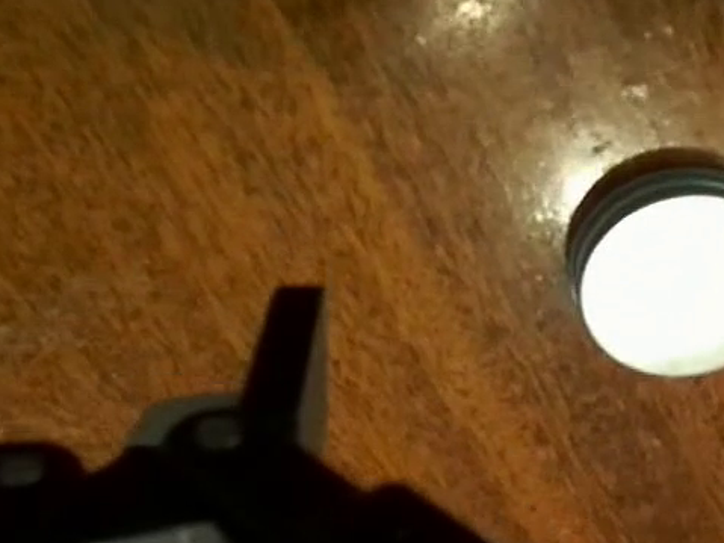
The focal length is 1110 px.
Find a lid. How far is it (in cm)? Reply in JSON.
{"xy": [685, 288], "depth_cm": 21.6}
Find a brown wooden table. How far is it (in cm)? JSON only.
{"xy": [38, 111], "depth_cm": 21.1}
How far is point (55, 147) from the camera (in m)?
0.21
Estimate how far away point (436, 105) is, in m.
0.21
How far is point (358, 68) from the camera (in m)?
0.21
